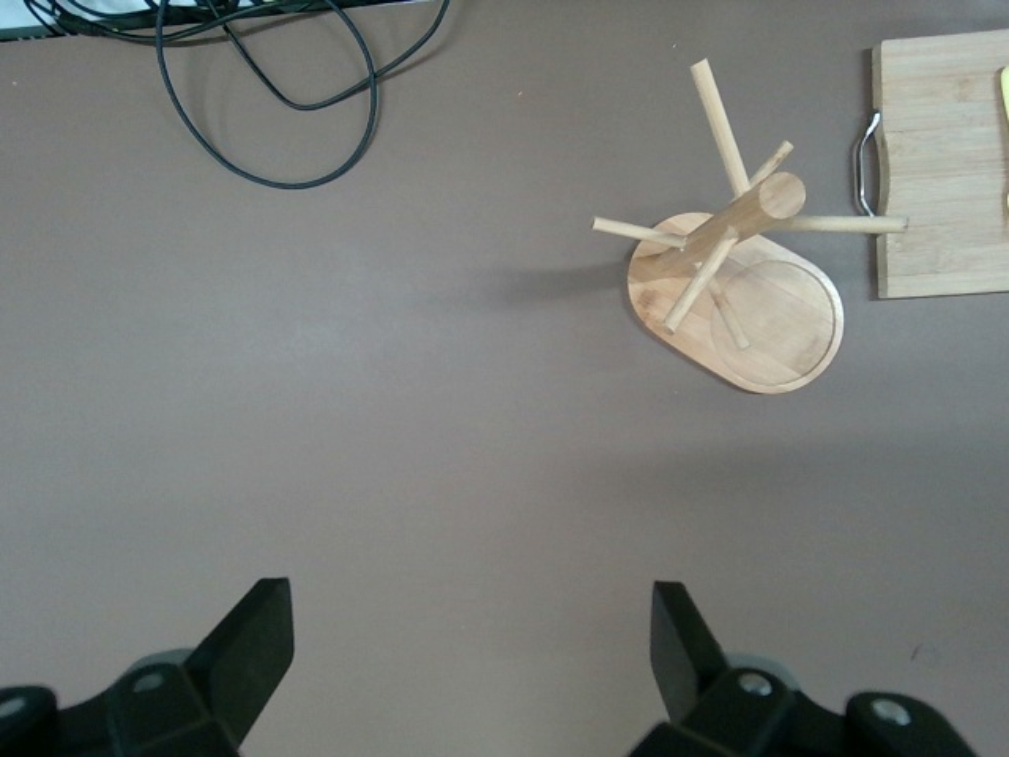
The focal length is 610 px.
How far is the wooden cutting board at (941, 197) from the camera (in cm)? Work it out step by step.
Actual size ~ 23.6 cm
Opposite edges: (941, 37), (941, 294)
Apparent size = 294 - 37 = 257 px
Distance = focal length * actual size / apparent size = 610 * 23.6 / 257 = 56.0 cm
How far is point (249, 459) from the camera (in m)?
0.632
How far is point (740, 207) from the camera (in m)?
0.344
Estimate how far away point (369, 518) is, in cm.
63.1
